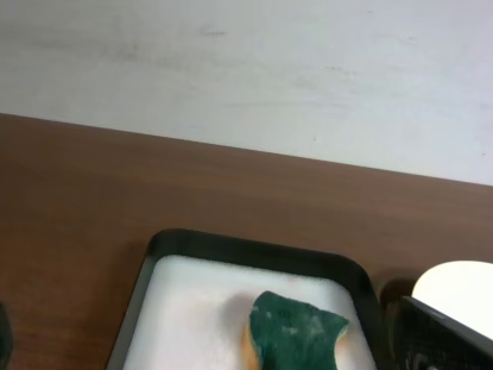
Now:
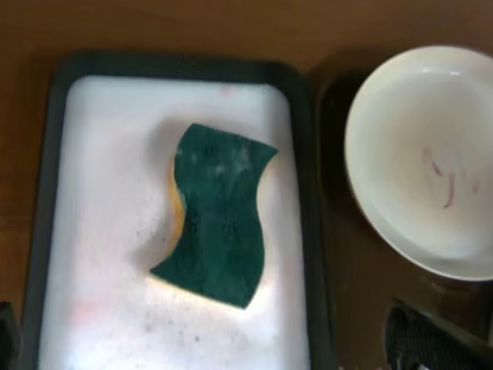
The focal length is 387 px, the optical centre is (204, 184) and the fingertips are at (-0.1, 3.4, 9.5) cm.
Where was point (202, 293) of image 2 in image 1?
out of view
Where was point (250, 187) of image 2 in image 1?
[326, 349]
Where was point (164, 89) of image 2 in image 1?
[237, 273]
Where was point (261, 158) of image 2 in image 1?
[334, 325]
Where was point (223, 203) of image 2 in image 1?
[300, 362]
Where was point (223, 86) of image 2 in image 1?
[289, 276]
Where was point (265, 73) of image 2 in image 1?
[324, 269]
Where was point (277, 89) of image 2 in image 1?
[337, 283]
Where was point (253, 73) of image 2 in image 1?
[315, 266]
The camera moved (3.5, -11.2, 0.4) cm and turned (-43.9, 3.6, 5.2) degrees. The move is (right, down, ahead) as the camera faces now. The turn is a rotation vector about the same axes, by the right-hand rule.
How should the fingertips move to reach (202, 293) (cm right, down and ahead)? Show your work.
Match in image 1: out of view, so can't triangulate
Depth ≈ 24.3 cm
Right of the camera = (x − centre x) × depth / focal length = (202 − 204) × 24.3 / 387 = -0.1 cm
Down from the camera = (y − centre y) × depth / focal length = (293 − 184) × 24.3 / 387 = 6.8 cm
From the fingertips = (right, down, depth) − fingertips = (-0.1, 6.8, 24.3) − (-0.1, 3.4, 9.5) = (0.0, 3.4, 14.8) cm
If I closed now, would that point be between the fingertips? no
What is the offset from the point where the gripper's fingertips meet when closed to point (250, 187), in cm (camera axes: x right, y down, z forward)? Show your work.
Match in image 1: (326, 349)
Lens distortion: small
Without the rotation = (326, 349) rotated by (43.9, -3.6, -5.2) degrees = (298, 26)
Shift in y = 26 − 187 = -161 px
Pixels from centre = 26 − 184 = -158 px
Depth = (focal length × move down − pixels from centre × move ahead) / shift = (387 × (-11.2) − (-158) × 0.4) / (-161) = (-4334.4 − (-63.2)) / (-161) = -4271.2 / (-161) = 26.5 cm
Right of the camera = (x − centre x) × depth / focal length = (250 − 204) × 26.5 / 387 = 3.1 cm
Down from the camera = (y − centre y) × depth / focal length = (187 − 184) × 26.5 / 387 = 0.2 cm
From the fingertips = (right, down, depth) − fingertips = (3.1, 0.2, 26.5) − (-0.1, 3.4, 9.5) = (3.2, -3.2, 17.0) cm
If I closed now, would that point be between the fingertips? no
